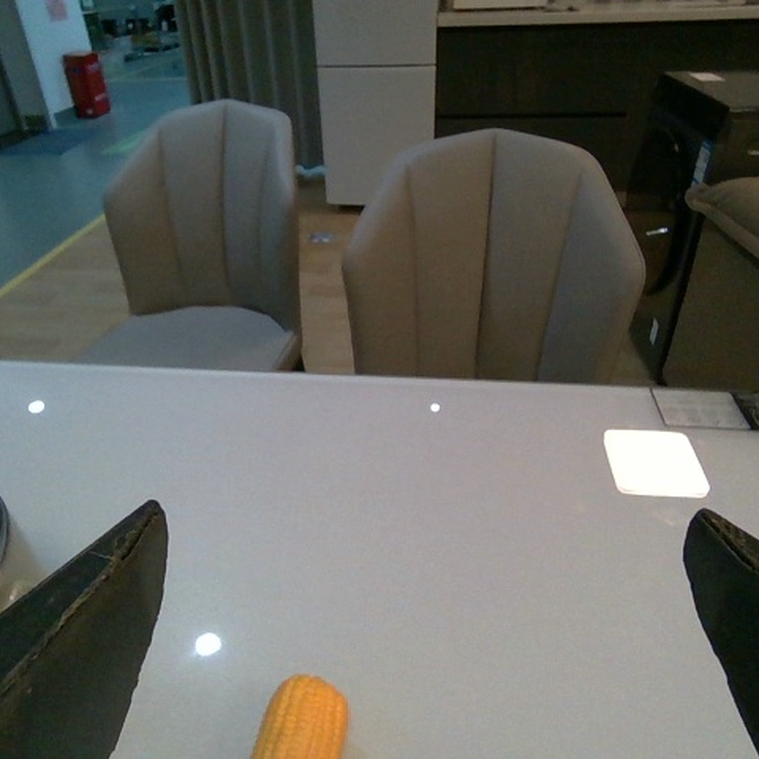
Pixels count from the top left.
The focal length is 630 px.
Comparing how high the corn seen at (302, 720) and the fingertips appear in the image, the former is lower.
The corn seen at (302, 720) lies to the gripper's left.
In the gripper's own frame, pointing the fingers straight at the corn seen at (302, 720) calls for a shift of 2.0 in to the left and 11.7 in down.
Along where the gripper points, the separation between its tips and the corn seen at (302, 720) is 6.0 in.
